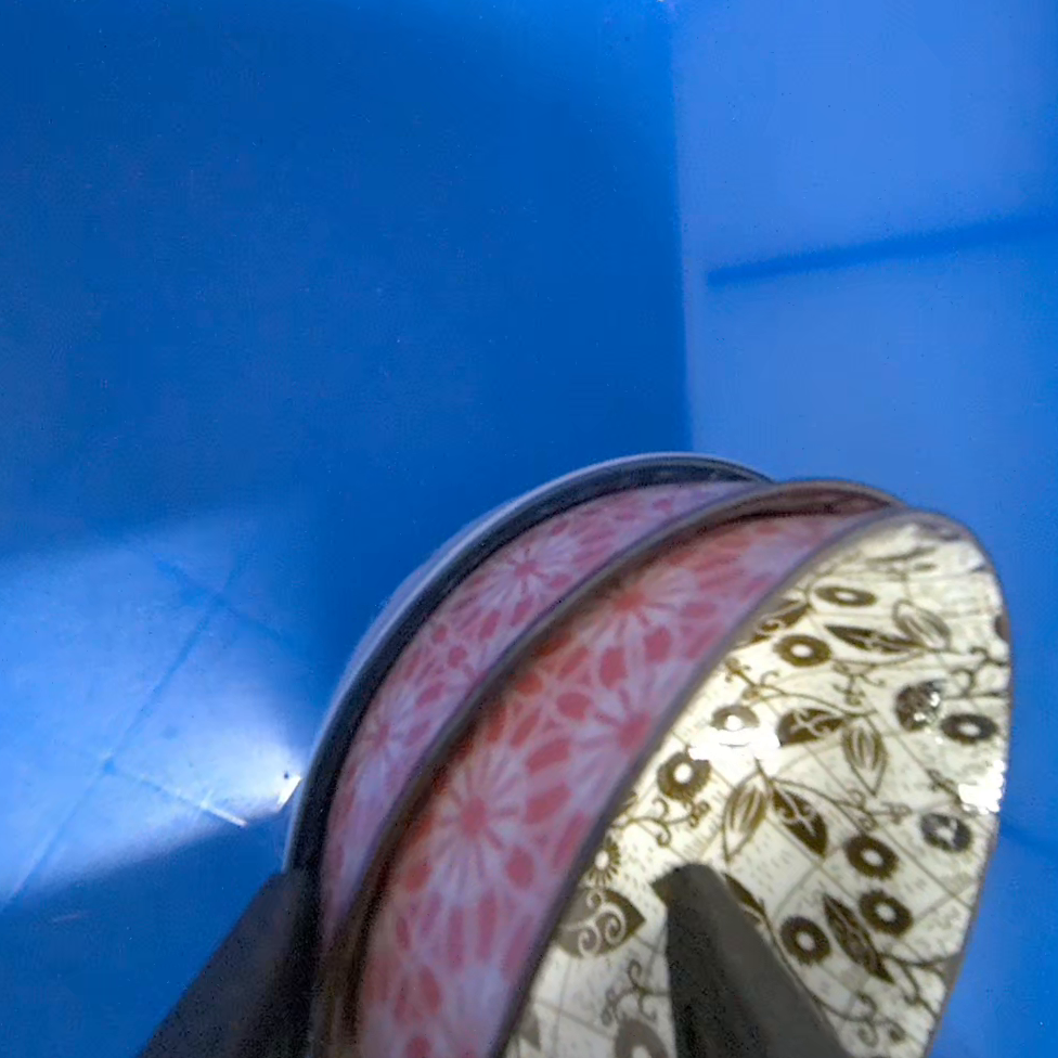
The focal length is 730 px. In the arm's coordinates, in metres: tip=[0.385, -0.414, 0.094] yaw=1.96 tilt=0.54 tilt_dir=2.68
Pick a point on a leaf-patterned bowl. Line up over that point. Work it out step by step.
Leaf-patterned bowl: pixel (750, 706)
Going straight down, the gripper lands at: (335, 711)
Offset right in the picture ≈ 0.070 m
Offset up in the picture ≈ 0.007 m
Picture right, in the arm's axes = (cos(yaw), sin(yaw)) = (cos(1.96), sin(1.96)) = (-0.379, 0.925)
Picture up, in the arm's axes = (-sin(yaw), cos(yaw)) = (-0.925, -0.379)
Move = offset right * picture right + offset up * picture up = 0.070 * (-0.379, 0.925) + 0.007 * (-0.925, -0.379) = (-0.033, 0.062) m
Target = tip + move = (0.385, -0.414) + (-0.033, 0.062) = (0.352, -0.352) m
Length of the move = sqrt((-0.033)^2 + 0.062^2) = 0.070 m
Lined up already (within 0.02 m)? 0.070 >= 0.02, so no
